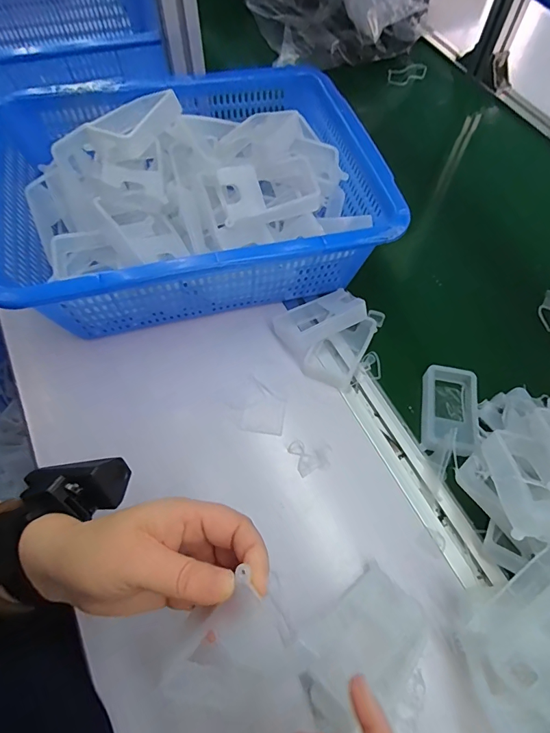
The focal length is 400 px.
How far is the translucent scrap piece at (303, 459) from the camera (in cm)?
39.1
